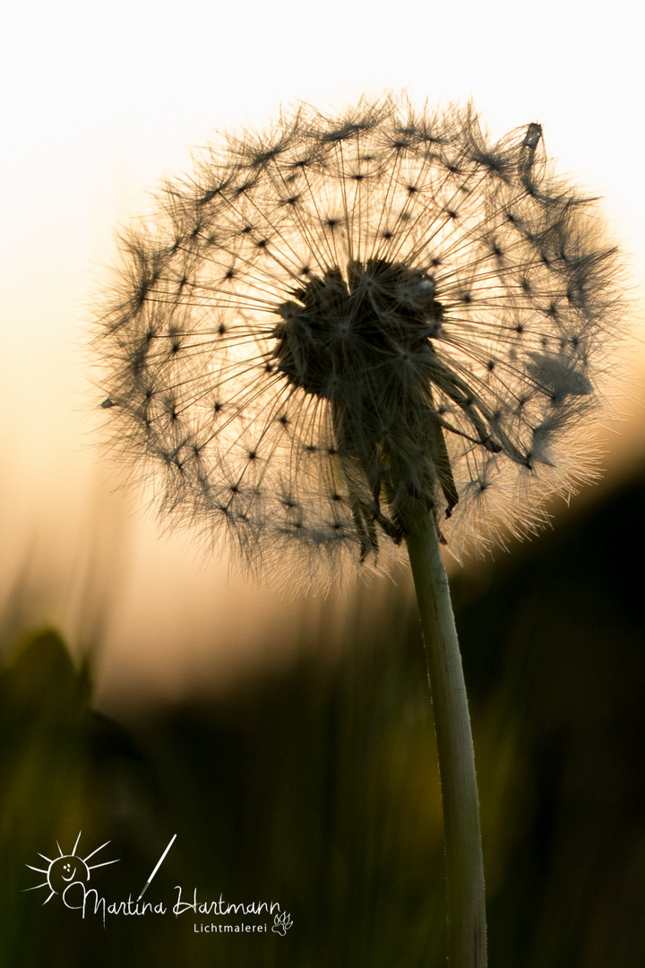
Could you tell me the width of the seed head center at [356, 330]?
1.4 cm.
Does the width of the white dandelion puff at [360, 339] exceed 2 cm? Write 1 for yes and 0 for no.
1
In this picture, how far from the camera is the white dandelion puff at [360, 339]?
7.7 cm.
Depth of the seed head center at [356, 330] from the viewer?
7.7 cm.
